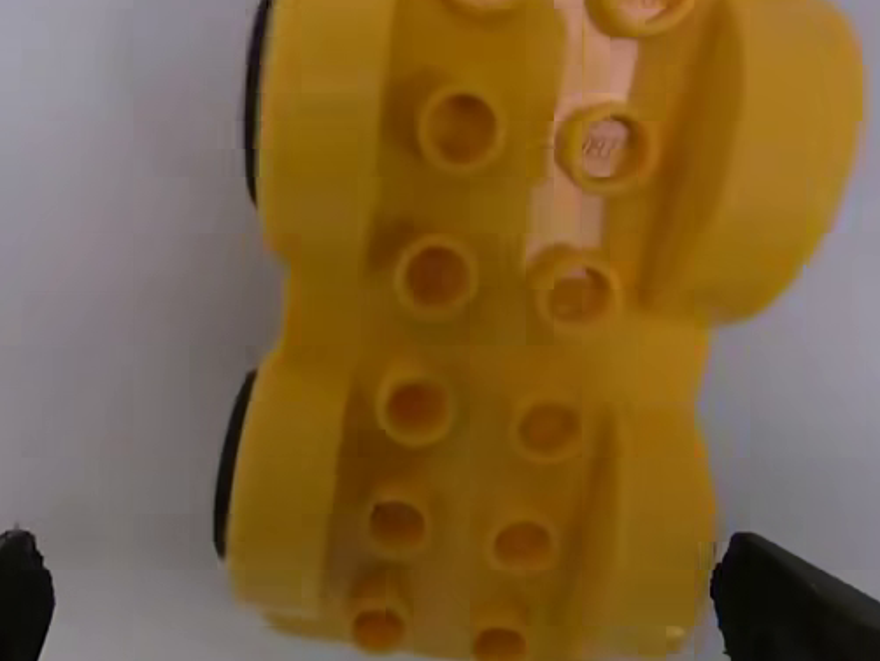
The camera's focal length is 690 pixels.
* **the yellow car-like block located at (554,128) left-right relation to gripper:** Right
